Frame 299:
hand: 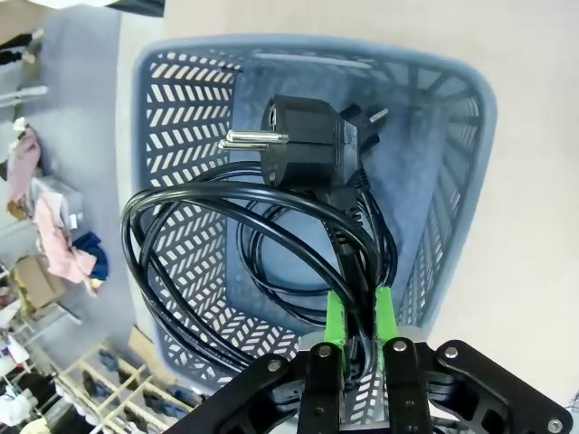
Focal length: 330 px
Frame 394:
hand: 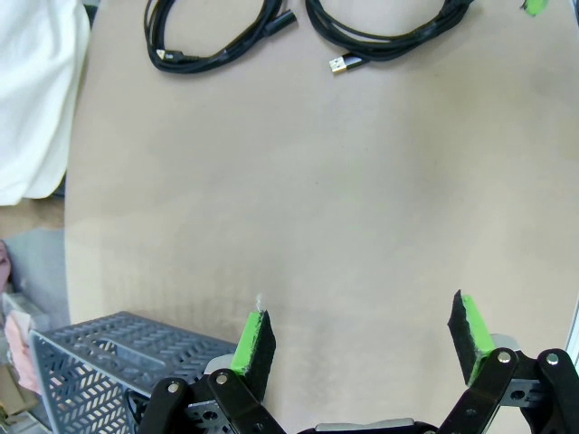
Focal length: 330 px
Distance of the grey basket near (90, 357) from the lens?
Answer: Approx. 21.8 cm.
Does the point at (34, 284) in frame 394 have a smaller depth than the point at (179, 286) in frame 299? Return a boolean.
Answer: False
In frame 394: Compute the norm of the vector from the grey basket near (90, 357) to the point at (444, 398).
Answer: Approx. 30.9 cm.
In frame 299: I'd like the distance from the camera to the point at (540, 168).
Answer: Approx. 22.2 cm.
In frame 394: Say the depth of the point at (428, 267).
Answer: Approx. 25.0 cm.
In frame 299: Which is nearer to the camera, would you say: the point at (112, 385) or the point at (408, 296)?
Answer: The point at (408, 296).
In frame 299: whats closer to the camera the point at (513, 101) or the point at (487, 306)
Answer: The point at (513, 101).
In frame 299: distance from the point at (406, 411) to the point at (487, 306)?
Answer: Approx. 27.0 cm.
